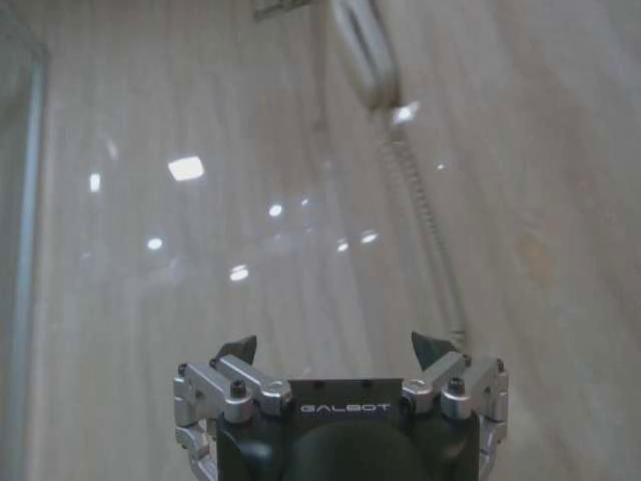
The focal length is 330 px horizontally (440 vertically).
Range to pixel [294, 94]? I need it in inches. 44.1
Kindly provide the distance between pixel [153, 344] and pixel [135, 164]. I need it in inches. 18.6
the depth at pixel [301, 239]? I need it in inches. 39.7
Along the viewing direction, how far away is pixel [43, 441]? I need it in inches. 33.9
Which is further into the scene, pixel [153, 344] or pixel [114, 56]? pixel [114, 56]
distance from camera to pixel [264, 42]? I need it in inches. 47.0
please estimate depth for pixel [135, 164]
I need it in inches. 42.9
